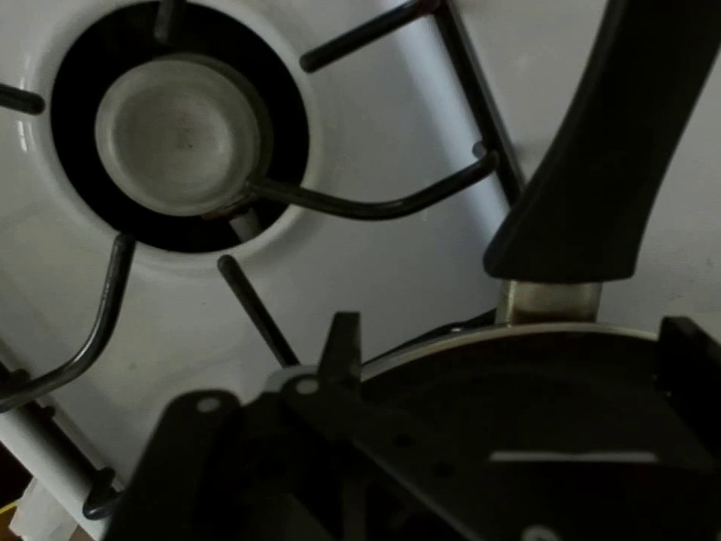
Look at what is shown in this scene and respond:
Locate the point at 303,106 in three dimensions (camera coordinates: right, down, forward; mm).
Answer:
(-24, -71, 240)

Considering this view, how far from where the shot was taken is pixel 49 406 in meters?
0.260

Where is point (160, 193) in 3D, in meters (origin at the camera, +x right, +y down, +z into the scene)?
(-0.080, -0.031, 0.229)

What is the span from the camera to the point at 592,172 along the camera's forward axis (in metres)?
0.144

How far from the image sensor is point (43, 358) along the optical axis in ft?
0.841

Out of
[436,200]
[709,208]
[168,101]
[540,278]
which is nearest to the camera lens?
[540,278]

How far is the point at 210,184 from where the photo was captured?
230 mm

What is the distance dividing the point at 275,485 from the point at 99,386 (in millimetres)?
182

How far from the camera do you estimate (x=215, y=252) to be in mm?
254

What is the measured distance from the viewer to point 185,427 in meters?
0.104

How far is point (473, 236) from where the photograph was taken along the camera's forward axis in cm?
26.1

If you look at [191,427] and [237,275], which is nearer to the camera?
[191,427]

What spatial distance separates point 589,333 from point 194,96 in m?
0.169

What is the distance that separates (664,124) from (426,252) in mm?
139

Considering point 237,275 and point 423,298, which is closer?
point 237,275

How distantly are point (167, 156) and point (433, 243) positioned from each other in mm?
122

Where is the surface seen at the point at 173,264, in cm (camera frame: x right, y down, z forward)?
(-8.3, -0.3, 25.3)

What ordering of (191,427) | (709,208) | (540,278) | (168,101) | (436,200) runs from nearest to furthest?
1. (191,427)
2. (540,278)
3. (436,200)
4. (168,101)
5. (709,208)

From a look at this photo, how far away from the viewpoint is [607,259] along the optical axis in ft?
0.527

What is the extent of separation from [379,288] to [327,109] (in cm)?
8.6

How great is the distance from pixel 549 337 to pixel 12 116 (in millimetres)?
223

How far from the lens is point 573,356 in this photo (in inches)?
6.60

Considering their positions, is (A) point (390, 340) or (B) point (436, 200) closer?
(B) point (436, 200)
